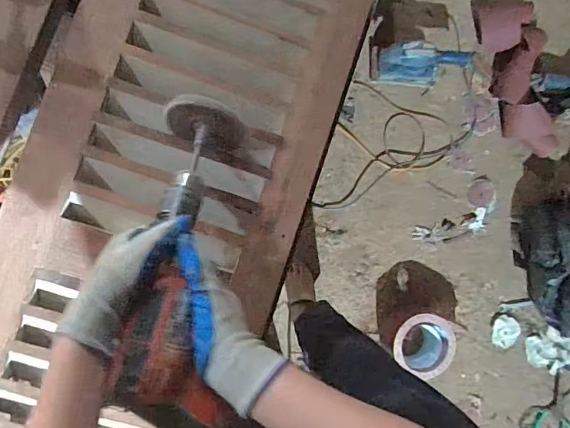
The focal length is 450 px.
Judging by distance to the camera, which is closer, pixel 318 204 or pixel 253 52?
pixel 253 52

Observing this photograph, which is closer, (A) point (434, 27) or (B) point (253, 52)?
(B) point (253, 52)

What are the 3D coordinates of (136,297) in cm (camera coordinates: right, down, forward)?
(-12.6, 7.1, 38.2)

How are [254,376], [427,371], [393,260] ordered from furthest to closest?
[393,260] > [427,371] > [254,376]

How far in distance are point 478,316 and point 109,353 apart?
122.1 cm

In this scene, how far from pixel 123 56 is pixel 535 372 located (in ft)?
4.715

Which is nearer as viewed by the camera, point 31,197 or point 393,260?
point 31,197

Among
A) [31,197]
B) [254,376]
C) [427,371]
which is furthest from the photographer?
[427,371]

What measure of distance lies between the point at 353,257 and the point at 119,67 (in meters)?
0.920

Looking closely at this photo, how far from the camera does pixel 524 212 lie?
138.4cm

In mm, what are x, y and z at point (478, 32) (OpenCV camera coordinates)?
(593, -555, 1380)

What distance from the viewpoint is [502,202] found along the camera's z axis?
1.365 m

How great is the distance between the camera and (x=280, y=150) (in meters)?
0.542

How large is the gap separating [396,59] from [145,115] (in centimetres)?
88.7

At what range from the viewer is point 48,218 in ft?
1.681

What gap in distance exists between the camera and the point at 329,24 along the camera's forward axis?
55.5cm

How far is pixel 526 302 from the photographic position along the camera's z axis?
53.16 inches

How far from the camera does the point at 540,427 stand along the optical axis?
1375mm

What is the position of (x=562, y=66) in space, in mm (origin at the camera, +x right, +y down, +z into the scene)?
(853, -453, 1386)

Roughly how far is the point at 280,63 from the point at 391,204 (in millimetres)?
850

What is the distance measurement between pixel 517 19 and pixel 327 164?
2.328 feet

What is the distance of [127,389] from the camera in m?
0.372

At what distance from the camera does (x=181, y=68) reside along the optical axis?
54.3 centimetres
